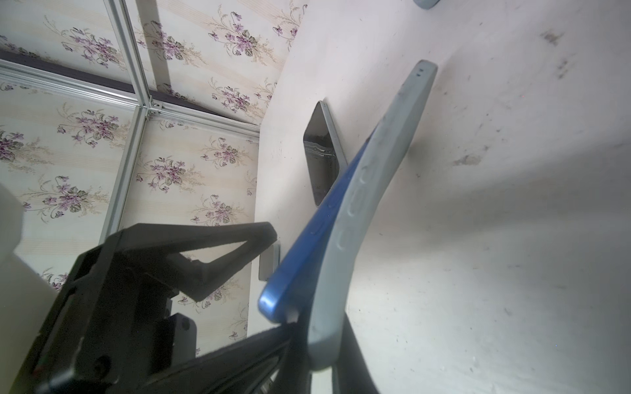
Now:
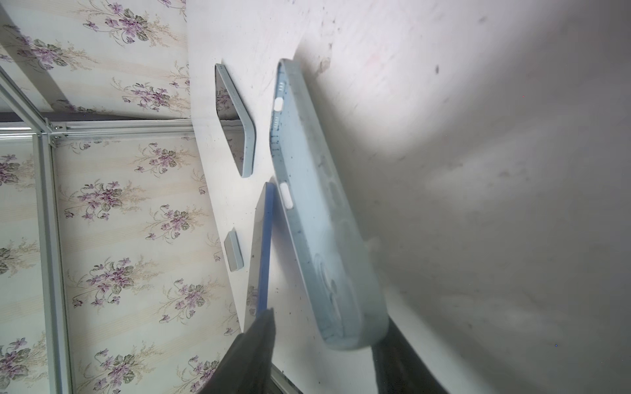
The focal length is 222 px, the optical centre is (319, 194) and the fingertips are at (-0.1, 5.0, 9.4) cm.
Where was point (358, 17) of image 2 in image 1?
[535, 140]
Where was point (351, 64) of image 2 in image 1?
[510, 174]
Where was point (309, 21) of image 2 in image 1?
[462, 117]
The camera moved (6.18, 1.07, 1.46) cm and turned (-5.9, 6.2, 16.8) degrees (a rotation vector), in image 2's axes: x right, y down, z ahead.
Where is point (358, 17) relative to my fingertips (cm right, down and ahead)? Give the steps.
Same point in image 1: (535, 140)
Lens distortion: small
Corrected for the turn = (535, 140) rotated by (5.9, -6.2, -16.8) degrees = (475, 67)
Parallax in x = 475 - 358 = 117 px
Pixels from centre = 475 - 319 = 156 px
Depth = (focal length · move right - pixels from centre · move ahead) / parallax = (222 · 6.18 - 156 · 1.46) / 117 = (1371.96 - 227.76) / 117 = 1144.2 / 117 = 9.8 cm
Right of the camera ≈ 1.7 cm
Down from the camera ≈ -7.3 cm
Offset = (right, down, depth) - fingertips = (1.7, -7.3, 9.8) - (-0.1, 5.0, 9.4) = (1.8, -12.3, 0.4) cm
Between the fingers? no
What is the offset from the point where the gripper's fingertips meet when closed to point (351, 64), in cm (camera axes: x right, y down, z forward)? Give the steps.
Same point in image 1: (510, 174)
Lens distortion: small
Corrected for the turn = (510, 174) rotated by (5.9, -6.2, -16.8) degrees = (460, 105)
Parallax in x = 460 - 351 = 109 px
Pixels from centre = 460 - 319 = 141 px
Depth = (focal length · move right - pixels from centre · move ahead) / parallax = (222 · 6.18 - 141 · 1.46) / 109 = (1371.96 - 205.86) / 109 = 1166.1 / 109 = 10.7 cm
Right of the camera ≈ 1.5 cm
Down from the camera ≈ -5.9 cm
Offset = (right, down, depth) - fingertips = (1.5, -5.9, 10.7) - (-0.1, 5.0, 9.4) = (1.6, -10.9, 1.3) cm
Between the fingers? no
